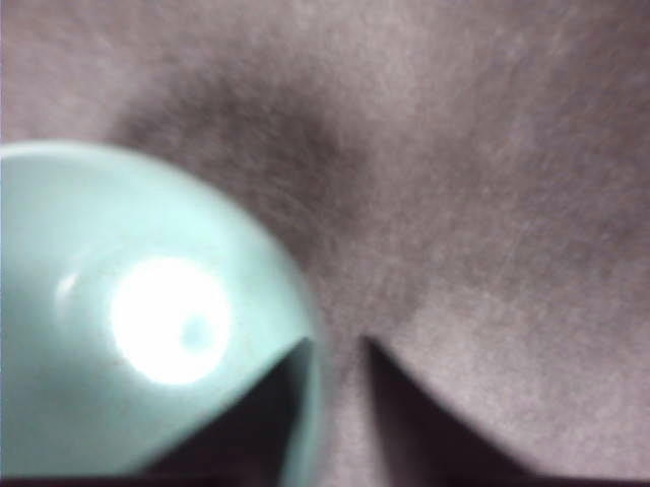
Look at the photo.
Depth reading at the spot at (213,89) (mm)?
~142 millimeters.
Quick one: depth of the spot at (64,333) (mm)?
~146 millimeters.
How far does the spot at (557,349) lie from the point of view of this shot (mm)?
~142 millimeters.
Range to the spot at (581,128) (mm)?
~129 millimeters.
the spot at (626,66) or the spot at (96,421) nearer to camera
The spot at (626,66).
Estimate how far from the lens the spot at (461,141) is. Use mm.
~135 millimeters.
